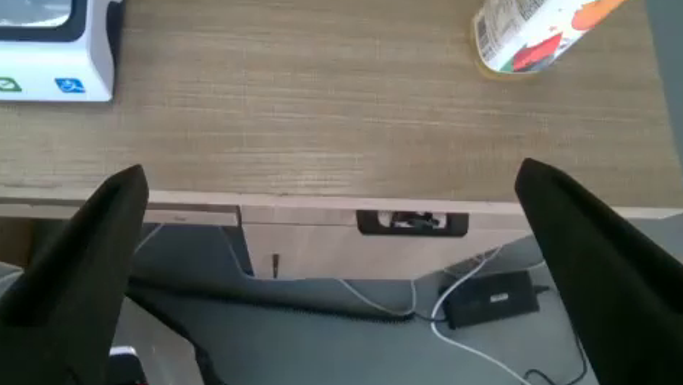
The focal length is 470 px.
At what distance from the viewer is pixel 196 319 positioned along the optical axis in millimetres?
976

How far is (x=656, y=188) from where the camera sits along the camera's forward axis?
395 mm

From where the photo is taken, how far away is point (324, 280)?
1.05 m

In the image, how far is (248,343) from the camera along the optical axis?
0.98 metres

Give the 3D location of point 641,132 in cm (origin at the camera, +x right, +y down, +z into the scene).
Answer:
(24.2, -4.9, 40.9)

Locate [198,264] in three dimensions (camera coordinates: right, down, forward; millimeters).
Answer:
(-316, 156, 1008)

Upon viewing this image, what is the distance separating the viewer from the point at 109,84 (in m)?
0.32

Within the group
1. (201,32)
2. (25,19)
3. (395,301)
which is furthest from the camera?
(395,301)

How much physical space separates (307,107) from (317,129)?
0.77 inches

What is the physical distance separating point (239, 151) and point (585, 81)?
29.2cm

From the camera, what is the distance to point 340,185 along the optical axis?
349mm

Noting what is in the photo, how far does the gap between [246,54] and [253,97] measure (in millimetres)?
39

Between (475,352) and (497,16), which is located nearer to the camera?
(497,16)

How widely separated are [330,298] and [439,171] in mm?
728

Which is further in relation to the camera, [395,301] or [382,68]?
[395,301]

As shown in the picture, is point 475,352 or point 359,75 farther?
point 475,352

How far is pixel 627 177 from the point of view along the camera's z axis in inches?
15.50

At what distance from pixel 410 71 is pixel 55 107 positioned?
275 millimetres

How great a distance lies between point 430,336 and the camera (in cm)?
106.0

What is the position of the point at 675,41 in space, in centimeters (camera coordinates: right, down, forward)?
(94.4, -43.1, 145.1)

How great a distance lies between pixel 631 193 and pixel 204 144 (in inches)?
13.04

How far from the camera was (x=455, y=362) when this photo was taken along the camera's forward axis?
105.4cm

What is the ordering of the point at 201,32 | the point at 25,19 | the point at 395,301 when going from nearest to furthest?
the point at 25,19 < the point at 201,32 < the point at 395,301
